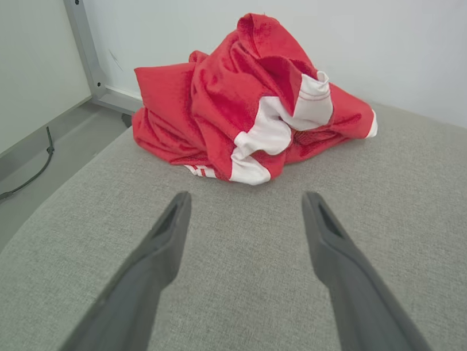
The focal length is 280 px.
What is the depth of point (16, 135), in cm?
65.9
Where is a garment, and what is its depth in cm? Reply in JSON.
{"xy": [249, 99], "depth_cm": 23.3}
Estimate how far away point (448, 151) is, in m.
0.34
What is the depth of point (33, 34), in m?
0.60
